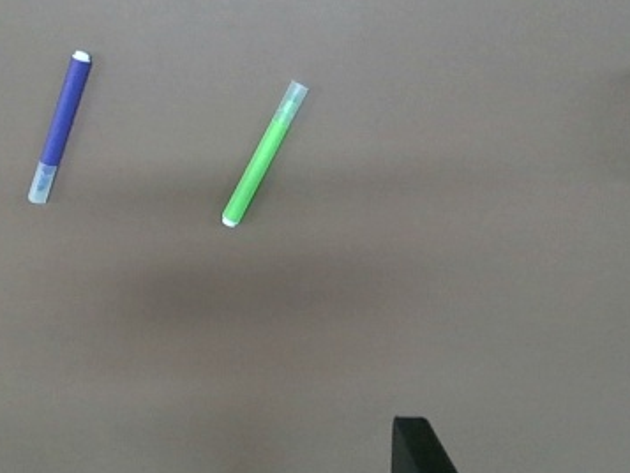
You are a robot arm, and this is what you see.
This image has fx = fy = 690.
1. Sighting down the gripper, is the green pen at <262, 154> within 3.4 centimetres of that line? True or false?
false
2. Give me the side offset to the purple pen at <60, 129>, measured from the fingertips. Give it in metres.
Estimate: 0.133 metres to the left.
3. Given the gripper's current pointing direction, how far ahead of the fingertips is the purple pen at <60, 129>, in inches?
About 15.9 inches along the axis.
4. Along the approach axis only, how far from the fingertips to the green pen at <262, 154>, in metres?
Estimated 0.398 metres.
